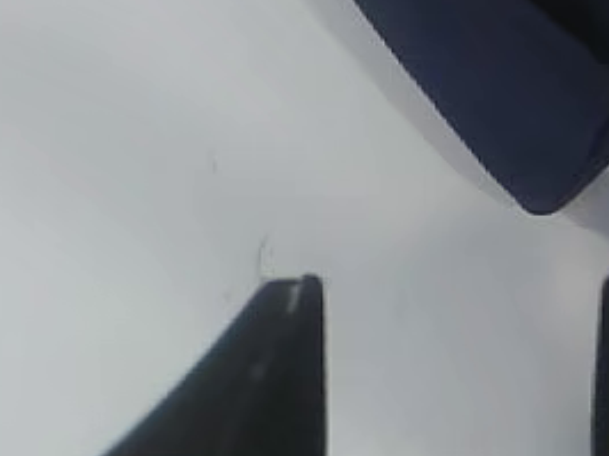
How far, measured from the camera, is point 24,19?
1.891 feet

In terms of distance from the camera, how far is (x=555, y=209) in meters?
0.51

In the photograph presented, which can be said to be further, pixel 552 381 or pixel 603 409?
pixel 552 381

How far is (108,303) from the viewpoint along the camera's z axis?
54.2 cm

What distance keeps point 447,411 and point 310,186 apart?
12.2 cm

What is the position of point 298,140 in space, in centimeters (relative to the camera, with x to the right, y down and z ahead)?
(-0.3, -4.2, 55.2)

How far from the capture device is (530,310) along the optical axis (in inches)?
20.70

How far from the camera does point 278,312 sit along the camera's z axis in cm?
10.9

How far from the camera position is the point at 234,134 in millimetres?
555

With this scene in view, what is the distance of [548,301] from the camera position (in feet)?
1.73

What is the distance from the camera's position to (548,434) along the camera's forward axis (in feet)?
1.69

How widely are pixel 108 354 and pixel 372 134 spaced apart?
156 millimetres

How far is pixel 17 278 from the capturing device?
54.8cm

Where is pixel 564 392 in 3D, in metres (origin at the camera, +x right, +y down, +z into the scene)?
(0.118, 0.075, 0.517)

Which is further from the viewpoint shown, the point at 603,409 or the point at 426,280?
the point at 426,280

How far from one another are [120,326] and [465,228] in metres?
0.16

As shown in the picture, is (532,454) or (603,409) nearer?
(603,409)

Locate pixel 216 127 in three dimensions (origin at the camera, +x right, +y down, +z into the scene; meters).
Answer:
(-0.043, -0.049, 0.557)

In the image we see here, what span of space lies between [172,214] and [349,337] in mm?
102

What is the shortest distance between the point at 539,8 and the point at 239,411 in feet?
1.17

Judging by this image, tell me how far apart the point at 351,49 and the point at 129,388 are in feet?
0.62
